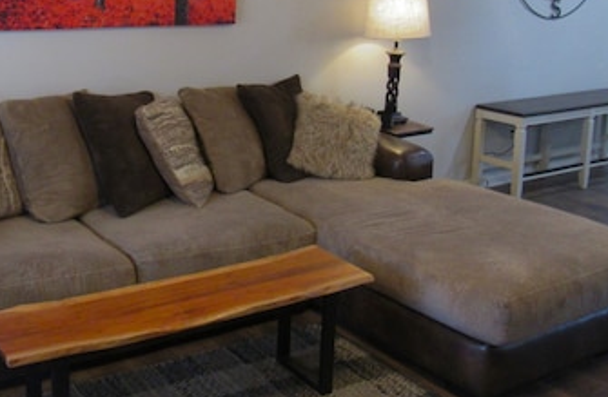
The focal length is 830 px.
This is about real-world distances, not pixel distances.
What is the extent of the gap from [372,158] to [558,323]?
4.69ft

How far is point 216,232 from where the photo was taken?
3371 millimetres

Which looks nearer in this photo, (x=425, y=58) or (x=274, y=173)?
(x=274, y=173)

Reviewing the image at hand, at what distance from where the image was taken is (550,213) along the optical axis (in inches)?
151

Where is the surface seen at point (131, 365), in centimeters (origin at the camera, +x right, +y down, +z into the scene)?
(-67, 65, 318)

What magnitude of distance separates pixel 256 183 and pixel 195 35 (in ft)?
2.85

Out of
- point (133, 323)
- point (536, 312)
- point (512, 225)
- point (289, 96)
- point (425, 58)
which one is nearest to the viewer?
point (133, 323)

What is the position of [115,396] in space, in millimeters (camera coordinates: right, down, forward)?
(-678, 711, 2947)

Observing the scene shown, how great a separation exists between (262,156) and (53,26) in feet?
3.86

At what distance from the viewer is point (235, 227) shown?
11.3 feet

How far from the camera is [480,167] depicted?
226 inches

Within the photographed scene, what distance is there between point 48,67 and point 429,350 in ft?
6.99

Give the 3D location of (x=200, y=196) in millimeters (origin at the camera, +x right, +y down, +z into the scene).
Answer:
(-461, -8, 3666)

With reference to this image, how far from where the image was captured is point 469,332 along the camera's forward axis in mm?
3039

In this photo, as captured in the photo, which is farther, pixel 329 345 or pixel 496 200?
pixel 496 200

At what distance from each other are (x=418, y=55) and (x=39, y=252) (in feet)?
10.0

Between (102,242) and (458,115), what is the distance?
3094 mm

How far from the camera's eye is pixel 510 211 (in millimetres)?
3836

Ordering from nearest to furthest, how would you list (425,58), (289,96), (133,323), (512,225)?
(133,323)
(512,225)
(289,96)
(425,58)

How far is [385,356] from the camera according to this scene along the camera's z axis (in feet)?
11.3

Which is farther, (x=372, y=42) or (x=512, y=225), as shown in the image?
(x=372, y=42)

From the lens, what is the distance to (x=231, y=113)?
4.05m

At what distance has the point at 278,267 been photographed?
3.01 metres
